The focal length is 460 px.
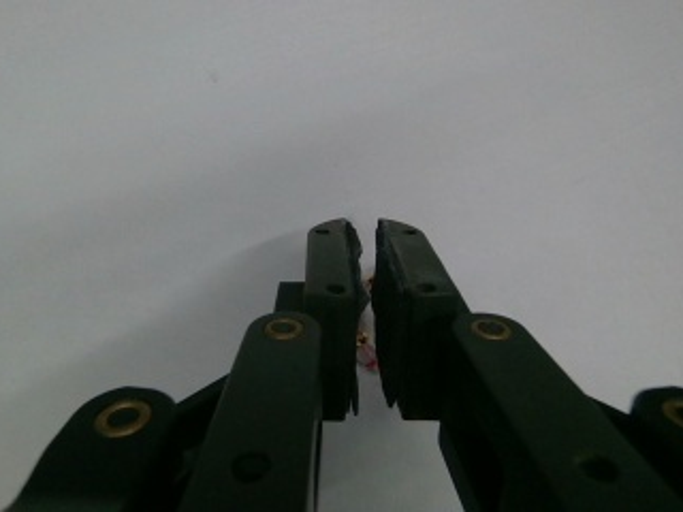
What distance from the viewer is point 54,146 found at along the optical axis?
0.117m

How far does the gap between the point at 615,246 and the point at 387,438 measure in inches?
3.41

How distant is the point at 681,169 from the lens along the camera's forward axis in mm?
149

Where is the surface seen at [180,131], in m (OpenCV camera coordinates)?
(-0.044, -0.034, 0.124)

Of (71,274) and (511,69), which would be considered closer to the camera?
(71,274)

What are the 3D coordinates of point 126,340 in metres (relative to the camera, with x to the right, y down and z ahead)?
(-0.049, 0.019, 0.105)

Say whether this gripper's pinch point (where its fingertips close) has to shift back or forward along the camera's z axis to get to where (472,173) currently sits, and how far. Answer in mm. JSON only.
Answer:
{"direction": "forward", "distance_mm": 23}

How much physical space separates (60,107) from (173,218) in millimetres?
44

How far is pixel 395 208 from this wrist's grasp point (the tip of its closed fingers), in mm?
23

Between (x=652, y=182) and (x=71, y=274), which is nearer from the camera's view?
(x=71, y=274)

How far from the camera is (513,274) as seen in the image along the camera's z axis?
127 millimetres

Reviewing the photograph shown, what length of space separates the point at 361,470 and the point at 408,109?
99 mm

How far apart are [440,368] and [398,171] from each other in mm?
70

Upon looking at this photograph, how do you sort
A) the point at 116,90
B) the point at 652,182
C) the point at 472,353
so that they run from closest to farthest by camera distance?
the point at 472,353 < the point at 116,90 < the point at 652,182

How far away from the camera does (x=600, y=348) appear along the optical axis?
0.124m

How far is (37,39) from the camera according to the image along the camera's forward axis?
12.6 cm

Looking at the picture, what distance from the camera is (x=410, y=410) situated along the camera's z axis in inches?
3.12

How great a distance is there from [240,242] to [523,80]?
105mm

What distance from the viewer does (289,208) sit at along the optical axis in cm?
12.2

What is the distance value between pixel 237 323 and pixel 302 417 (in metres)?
0.062

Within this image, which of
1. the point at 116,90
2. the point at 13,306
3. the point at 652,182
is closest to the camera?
the point at 13,306

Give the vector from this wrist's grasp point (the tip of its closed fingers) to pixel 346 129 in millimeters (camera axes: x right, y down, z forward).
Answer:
(-6, -38, 21)

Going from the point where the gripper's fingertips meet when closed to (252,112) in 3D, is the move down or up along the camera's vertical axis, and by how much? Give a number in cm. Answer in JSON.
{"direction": "up", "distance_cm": 4.3}

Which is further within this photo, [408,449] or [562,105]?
[562,105]

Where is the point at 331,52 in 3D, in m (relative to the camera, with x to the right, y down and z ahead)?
(-0.003, -0.062, 0.141)

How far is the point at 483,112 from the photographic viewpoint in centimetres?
14.3

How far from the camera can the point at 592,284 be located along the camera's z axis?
5.11 inches
